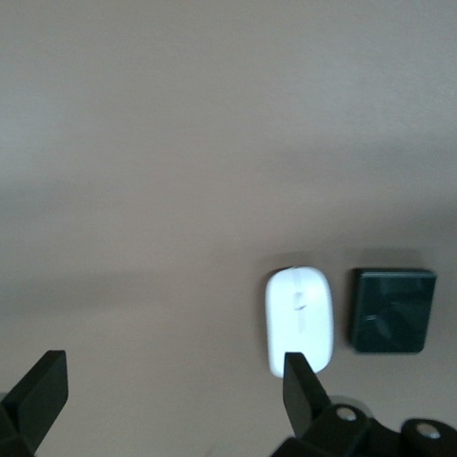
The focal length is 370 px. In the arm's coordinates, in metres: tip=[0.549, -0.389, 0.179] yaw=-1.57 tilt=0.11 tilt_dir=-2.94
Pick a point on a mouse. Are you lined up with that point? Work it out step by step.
Mouse: pixel (299, 319)
Going straight down, the gripper lands at: (182, 260)
Offset right in the image ~ 0.104 m
Offset up in the image ~ -0.052 m
Image right, in the arm's axes = (cos(yaw), sin(yaw)) = (cos(-1.57), sin(-1.57)) = (0.001, -1.000)
Image up, in the arm's axes = (-sin(yaw), cos(yaw)) = (1.000, 0.001)
Move = offset right * image right + offset up * image up = 0.104 * (0.001, -1.000) + (-0.052) * (1.000, 0.001) = (-0.052, -0.104) m
Goal = tip + move = (0.549, -0.389) + (-0.052, -0.104) = (0.497, -0.493) m
Length of the move = sqrt((-0.052)**2 + (-0.104)**2) = 0.116 m
Lined up (within 0.02 m)? 0.116 >= 0.02, so no
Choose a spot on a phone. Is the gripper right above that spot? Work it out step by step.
Phone: pixel (392, 310)
Going straight down, the gripper lands at: (182, 260)
Offset right in the image ~ 0.197 m
Offset up in the image ~ -0.052 m
Image right, in the arm's axes = (cos(yaw), sin(yaw)) = (cos(-1.57), sin(-1.57)) = (0.001, -1.000)
Image up, in the arm's axes = (-sin(yaw), cos(yaw)) = (1.000, 0.001)
Move = offset right * image right + offset up * image up = 0.197 * (0.001, -1.000) + (-0.052) * (1.000, 0.001) = (-0.052, -0.197) m
Goal = tip + move = (0.549, -0.389) + (-0.052, -0.197) = (0.497, -0.586) m
Length of the move = sqrt((-0.052)**2 + (-0.197)**2) = 0.204 m
Lined up (within 0.02 m)? 0.204 >= 0.02, so no
